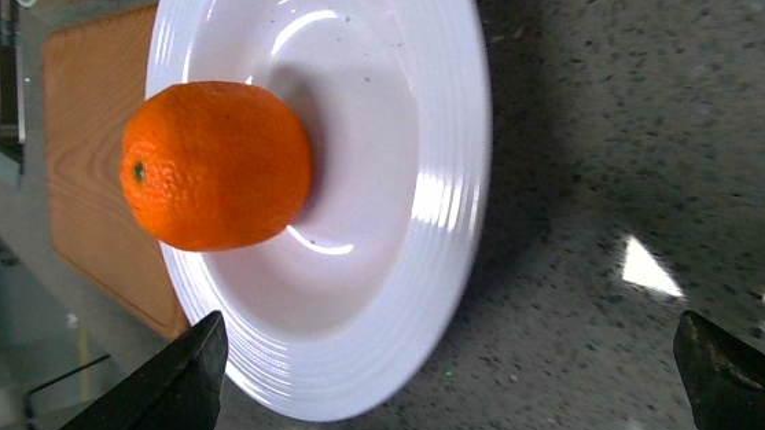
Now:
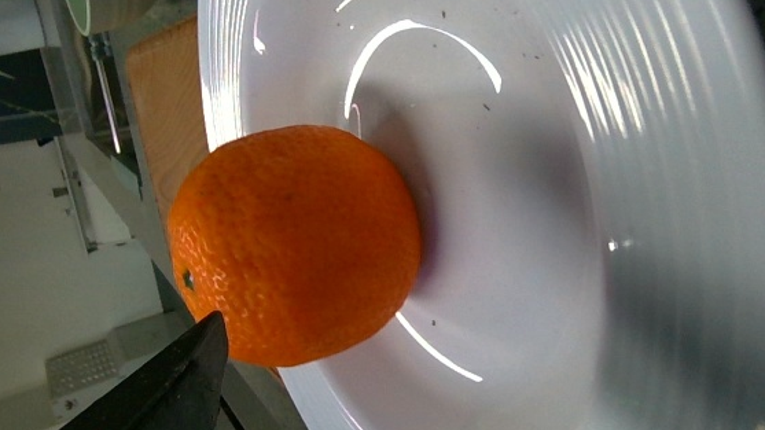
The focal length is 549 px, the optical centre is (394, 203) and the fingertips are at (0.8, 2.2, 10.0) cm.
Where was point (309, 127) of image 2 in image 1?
[243, 82]
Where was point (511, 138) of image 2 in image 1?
[380, 99]
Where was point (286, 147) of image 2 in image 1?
[227, 88]
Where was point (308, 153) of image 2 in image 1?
[243, 94]
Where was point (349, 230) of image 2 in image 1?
[266, 146]
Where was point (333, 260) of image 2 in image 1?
[252, 163]
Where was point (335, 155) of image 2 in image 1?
[261, 99]
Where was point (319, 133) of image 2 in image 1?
[250, 87]
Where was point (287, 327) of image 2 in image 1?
[213, 204]
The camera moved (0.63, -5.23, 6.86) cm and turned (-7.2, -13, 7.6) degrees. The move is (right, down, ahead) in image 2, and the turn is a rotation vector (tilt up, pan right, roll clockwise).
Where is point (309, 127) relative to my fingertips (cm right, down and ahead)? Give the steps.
Same point in image 1: (243, 82)
Lens distortion: small
Corrected for the turn = (243, 82) rotated by (7.2, 13, -7.6) degrees = (349, 27)
Disparity in y = 27 - 127 = -100 px
Pixels from centre = 27 - 203 = -176 px
Depth = (focal length × move down - pixels from centre × move ahead) / disparity = (549 × (-5.23) - (-176) × 6.86) / (-100) = (-2871.27 - (-1207.36)) / (-100) = -1663.91 / (-100) = 16.6 cm
Right of the camera = (x - centre x) × depth / focal length = (309 - 394) × 16.6 / 549 = -2.6 cm
Down from the camera = (y - centre y) × depth / focal length = (127 - 203) × 16.6 / 549 = -2.3 cm
Offset = (right, down, depth) - fingertips = (-2.6, -2.3, 16.6) - (0.8, 2.2, 10.0) = (-3.4, -4.5, 6.6) cm
If I closed now, would that point be between the fingertips? no
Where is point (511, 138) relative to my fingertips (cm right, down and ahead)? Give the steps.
Same point in image 1: (380, 99)
Lens distortion: small
Corrected for the turn = (380, 99) rotated by (7.2, 13, -7.6) degrees = (488, 17)
Disparity in y = 17 - 138 = -121 px
Pixels from centre = 17 - 203 = -186 px
Depth = (focal length × move down - pixels from centre × move ahead) / disparity = (549 × (-5.23) - (-186) × 6.86) / (-121) = (-2871.27 - (-1275.96)) / (-121) = -1595.31 / (-121) = 13.2 cm
Right of the camera = (x - centre x) × depth / focal length = (511 - 394) × 13.2 / 549 = 2.8 cm
Down from the camera = (y - centre y) × depth / focal length = (138 - 203) × 13.2 / 549 = -1.6 cm
Offset = (right, down, depth) - fingertips = (2.8, -1.6, 13.2) - (0.8, 2.2, 10.0) = (2.0, -3.8, 3.2) cm
If I closed now, would that point be between the fingertips? no
